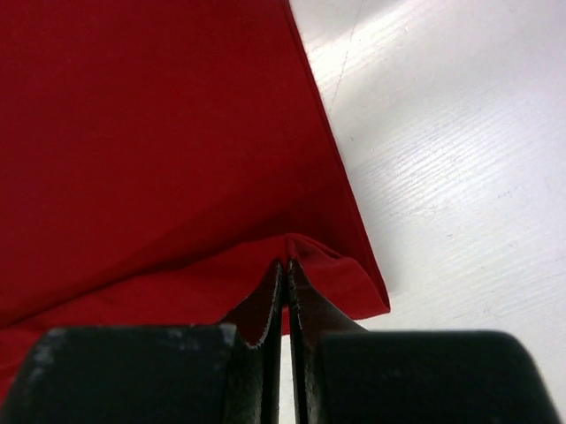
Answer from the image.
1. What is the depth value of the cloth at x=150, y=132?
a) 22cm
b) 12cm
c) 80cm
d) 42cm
a)
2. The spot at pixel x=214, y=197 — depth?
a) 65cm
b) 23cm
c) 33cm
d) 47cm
b)
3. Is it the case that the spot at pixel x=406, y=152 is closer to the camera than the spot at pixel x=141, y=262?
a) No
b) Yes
b)
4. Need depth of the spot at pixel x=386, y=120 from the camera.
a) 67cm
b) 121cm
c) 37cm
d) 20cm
d)
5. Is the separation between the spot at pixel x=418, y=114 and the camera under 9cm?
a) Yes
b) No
b)
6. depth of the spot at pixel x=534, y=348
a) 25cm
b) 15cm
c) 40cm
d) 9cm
a)
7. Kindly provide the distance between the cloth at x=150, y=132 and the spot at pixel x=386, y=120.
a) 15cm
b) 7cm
a)
